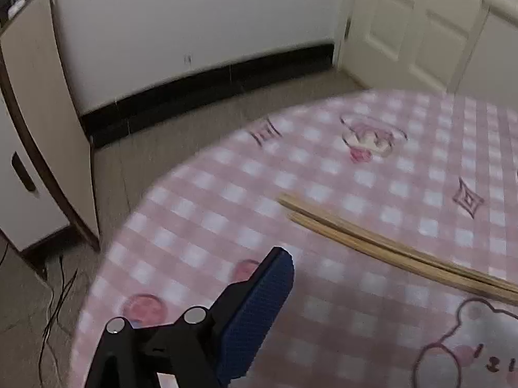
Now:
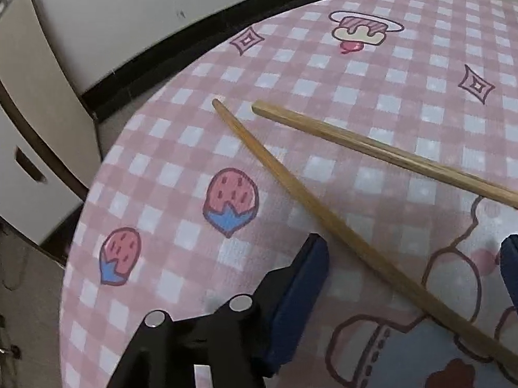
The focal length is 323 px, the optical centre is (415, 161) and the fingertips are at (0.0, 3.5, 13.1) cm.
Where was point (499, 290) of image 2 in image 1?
[476, 378]
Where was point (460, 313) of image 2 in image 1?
out of view
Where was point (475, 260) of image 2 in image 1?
[457, 354]
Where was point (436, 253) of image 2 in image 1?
[426, 347]
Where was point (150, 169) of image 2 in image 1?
[174, 246]
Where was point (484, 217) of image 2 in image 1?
[466, 318]
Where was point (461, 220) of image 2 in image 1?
[448, 321]
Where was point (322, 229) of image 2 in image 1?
[331, 322]
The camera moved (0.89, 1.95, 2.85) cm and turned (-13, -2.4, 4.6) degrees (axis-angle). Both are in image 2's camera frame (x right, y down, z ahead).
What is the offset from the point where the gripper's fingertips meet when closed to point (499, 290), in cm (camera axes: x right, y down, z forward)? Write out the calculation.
Same point in image 1: (476, 378)
Lens distortion: too large to triangulate
Depth by eye ≈ 12.4 cm
Right of the camera ≈ 3.5 cm
Down from the camera ≈ 5.4 cm
From the fingertips = (right, down, depth) - fingertips = (3.5, 5.4, 12.4) - (0.0, 3.5, 13.1) = (3.5, 1.9, -0.7) cm
Is that point where the fingertips would close? maybe
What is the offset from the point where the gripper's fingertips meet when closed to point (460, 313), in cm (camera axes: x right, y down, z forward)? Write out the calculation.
Same point in image 1: out of view, so can't triangulate
Depth by eye ≈ 11.6 cm
Right of the camera ≈ 1.8 cm
Down from the camera ≈ 6.0 cm
From the fingertips = (right, down, depth) - fingertips = (1.8, 6.0, 11.6) - (0.0, 3.5, 13.1) = (1.8, 2.5, -1.5) cm
Is that point where the fingertips would close? no
